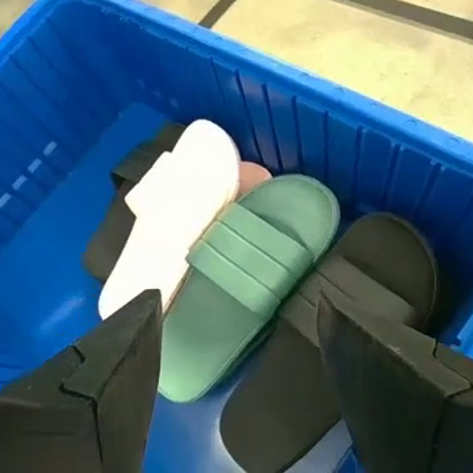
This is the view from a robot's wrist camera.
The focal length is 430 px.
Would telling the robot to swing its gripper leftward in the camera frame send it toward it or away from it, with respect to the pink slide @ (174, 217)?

Toward it

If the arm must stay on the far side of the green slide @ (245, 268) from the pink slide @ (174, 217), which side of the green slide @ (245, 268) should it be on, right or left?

Right

